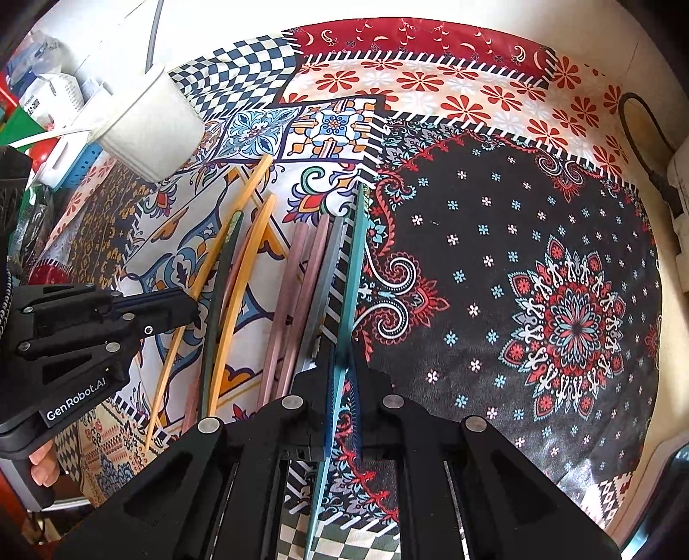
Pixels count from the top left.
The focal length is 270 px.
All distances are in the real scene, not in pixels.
Q1. How far from pixel x=293, y=267 is pixel x=219, y=245? Reply in plain English.
A1. About 5.7cm.

Q2. Tell me the distance from the viewpoint to pixel x=538, y=229. Reply in plain English.
A2. Looks like 12.3cm.

Q3. What's the 3D distance pixel x=417, y=150 to pixel x=388, y=101? Reply in plain English.
A3. I'd say 5.8cm.

